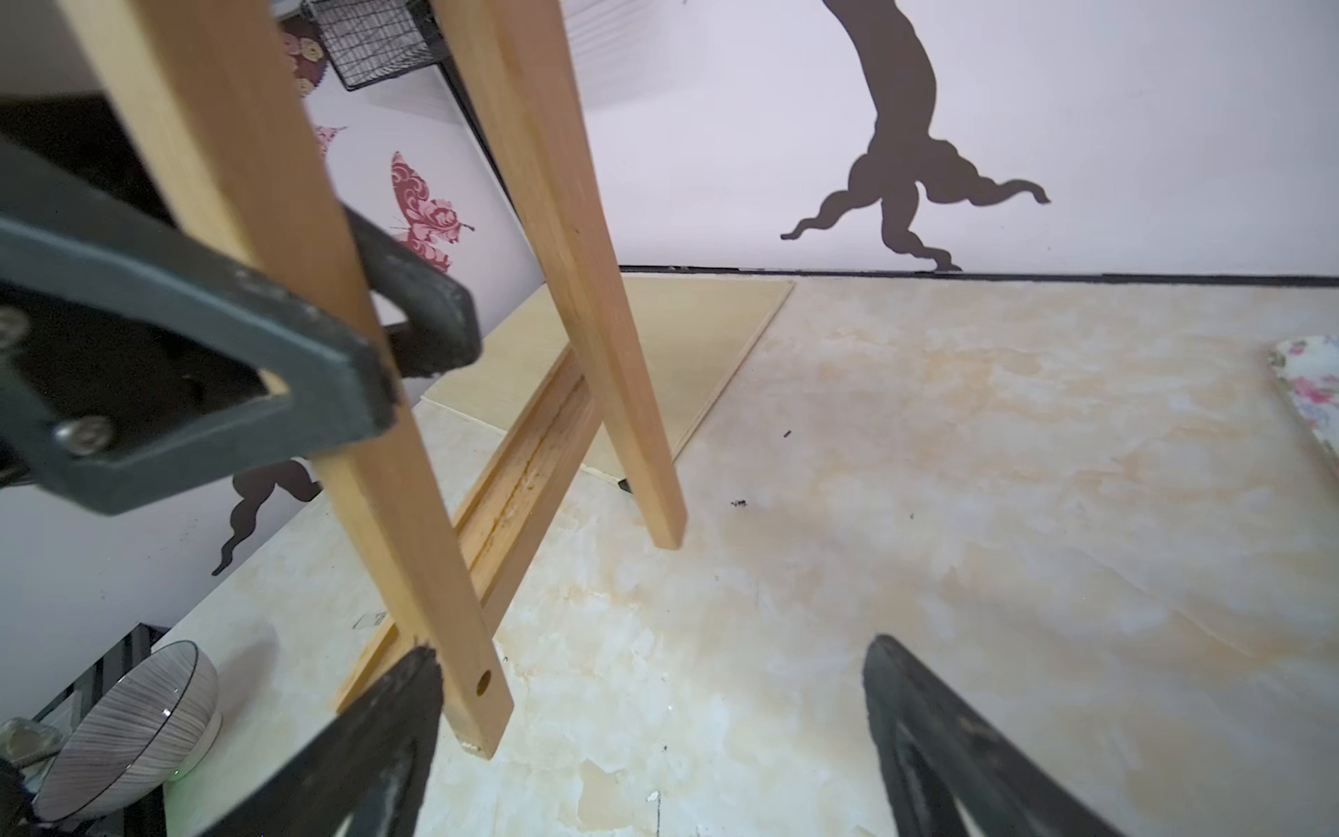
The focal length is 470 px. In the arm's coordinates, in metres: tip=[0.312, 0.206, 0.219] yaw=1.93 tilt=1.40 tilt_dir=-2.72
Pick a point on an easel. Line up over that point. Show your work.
Easel: at (188, 59)
Spot straight below the gripper: below the picture
Error right in the picture ≈ -0.029 m
Error up in the picture ≈ 0.032 m
Picture right, in the arm's axes = (cos(yaw), sin(yaw)) = (cos(1.93), sin(1.93)) = (-0.352, 0.936)
Picture up, in the arm's axes = (-sin(yaw), cos(yaw)) = (-0.936, -0.352)
Move = error right × picture right + error up × picture up = -0.029 × (-0.352, 0.936) + 0.032 × (-0.936, -0.352) = (-0.020, -0.038) m
Target = tip + move = (0.312, 0.206) + (-0.020, -0.038) = (0.292, 0.168) m
Distance to move = √((-0.020)² + (-0.038)²) = 0.043 m
Already lined up (within 0.02 m)? 0.043 ≥ 0.02, so no
